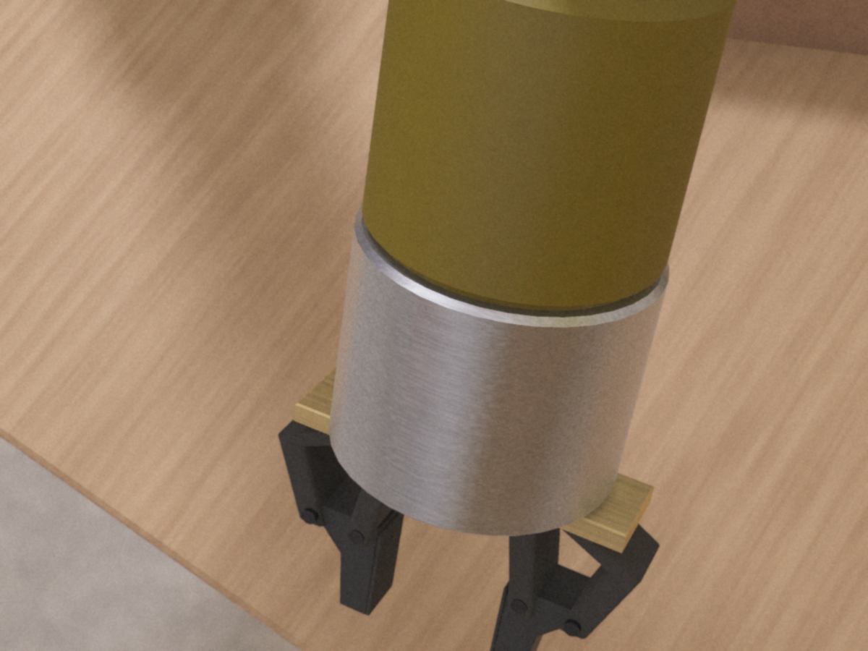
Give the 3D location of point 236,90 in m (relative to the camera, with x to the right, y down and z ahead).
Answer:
(-0.084, -0.100, 0.592)

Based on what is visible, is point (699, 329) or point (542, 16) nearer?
point (542, 16)

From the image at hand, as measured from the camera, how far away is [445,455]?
1.052 feet

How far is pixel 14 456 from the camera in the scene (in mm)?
1435

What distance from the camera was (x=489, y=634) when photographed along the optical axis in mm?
518

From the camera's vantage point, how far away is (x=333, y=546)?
0.53m

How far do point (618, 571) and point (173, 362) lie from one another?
25.7 cm

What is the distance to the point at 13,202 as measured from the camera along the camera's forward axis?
575 millimetres

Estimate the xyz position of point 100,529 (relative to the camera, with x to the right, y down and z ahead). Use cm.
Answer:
(-33.7, 20.6, 141.0)

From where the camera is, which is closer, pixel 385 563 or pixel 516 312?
pixel 516 312

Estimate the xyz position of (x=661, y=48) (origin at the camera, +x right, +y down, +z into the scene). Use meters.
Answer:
(0.045, -0.054, 0.273)

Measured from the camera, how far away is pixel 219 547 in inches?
20.80

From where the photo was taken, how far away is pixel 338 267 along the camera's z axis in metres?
0.57

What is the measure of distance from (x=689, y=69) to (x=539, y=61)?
1.30 inches

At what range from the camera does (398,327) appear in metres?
0.31

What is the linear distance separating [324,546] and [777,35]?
11.30 inches

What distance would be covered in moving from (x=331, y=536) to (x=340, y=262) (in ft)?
0.64

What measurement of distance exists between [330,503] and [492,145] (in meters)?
0.14

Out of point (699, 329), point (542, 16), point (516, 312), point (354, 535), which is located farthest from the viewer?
point (699, 329)

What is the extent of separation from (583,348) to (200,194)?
30.4 cm

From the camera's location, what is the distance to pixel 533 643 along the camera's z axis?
14.76 inches

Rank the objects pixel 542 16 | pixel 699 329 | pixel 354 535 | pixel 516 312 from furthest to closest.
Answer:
1. pixel 699 329
2. pixel 354 535
3. pixel 516 312
4. pixel 542 16

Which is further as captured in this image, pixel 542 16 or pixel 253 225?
pixel 253 225
